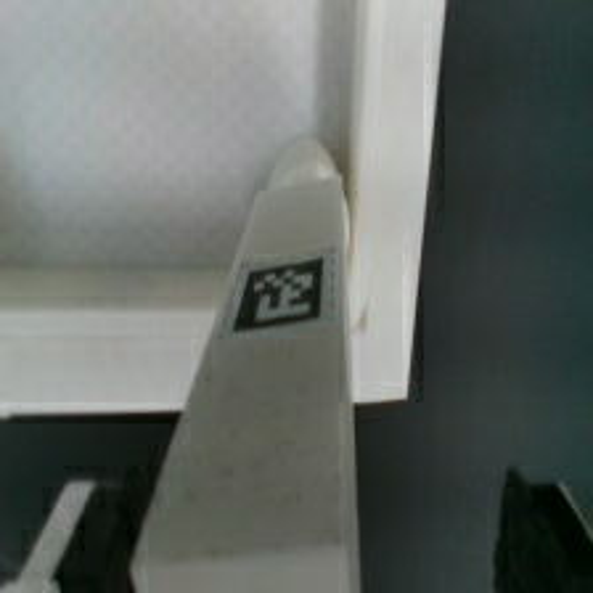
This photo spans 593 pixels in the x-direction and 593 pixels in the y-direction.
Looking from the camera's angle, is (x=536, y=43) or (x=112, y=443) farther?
(x=112, y=443)

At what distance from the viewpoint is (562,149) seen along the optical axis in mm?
197

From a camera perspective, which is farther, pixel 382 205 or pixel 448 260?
pixel 448 260

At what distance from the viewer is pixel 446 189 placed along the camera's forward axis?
0.198m

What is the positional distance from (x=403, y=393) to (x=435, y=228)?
0.048 metres

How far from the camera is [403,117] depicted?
16.0 centimetres

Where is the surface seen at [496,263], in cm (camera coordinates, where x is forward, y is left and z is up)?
(20.8, -9.7, 0.8)

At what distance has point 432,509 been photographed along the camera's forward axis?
0.797 ft

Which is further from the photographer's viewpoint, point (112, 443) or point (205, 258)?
point (112, 443)

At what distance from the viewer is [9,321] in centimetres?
17.1

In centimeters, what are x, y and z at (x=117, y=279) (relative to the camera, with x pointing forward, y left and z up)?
(18.9, 8.3, 0.3)

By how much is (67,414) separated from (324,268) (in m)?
0.168

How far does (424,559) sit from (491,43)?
0.166m

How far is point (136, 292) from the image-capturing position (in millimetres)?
183

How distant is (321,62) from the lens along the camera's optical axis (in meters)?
0.179

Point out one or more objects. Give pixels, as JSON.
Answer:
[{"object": "upright leg", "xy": [273, 424]}]

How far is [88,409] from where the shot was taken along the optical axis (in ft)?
0.597

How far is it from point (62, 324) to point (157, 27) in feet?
0.259
